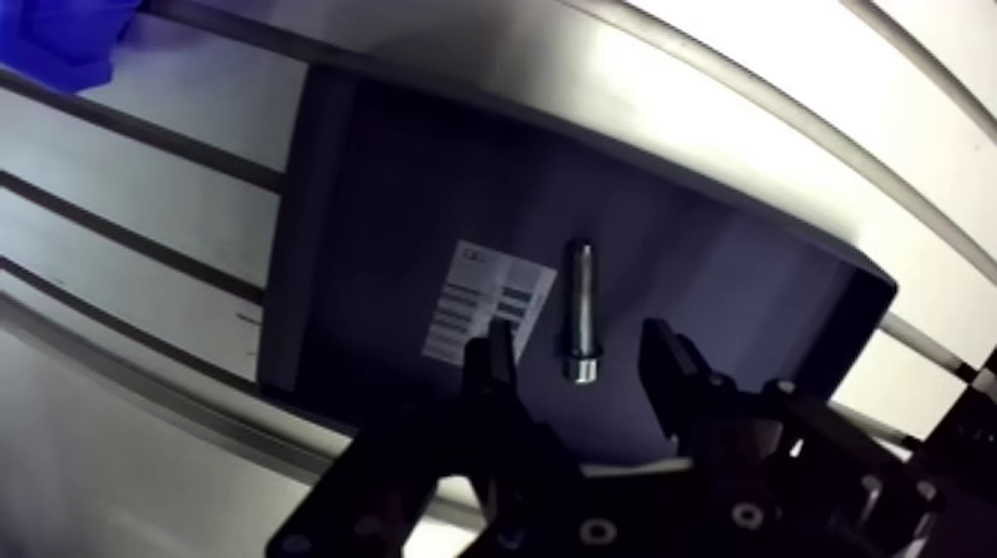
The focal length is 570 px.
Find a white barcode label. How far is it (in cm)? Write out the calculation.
Pixel: (484, 302)
Opposite edges: (440, 296), (533, 326)
Apparent size = sqrt((533 - 440)**2 + (326 - 296)**2) = 98 px
True size ~ 3.6 cm
Depth = focal length * true size / apparent size = 570 * 3.6 / 98 = 20.9 cm
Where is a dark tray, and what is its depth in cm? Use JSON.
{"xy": [373, 178], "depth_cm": 18.7}
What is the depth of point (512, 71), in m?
0.174
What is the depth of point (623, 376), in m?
0.216
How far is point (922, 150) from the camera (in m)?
0.169
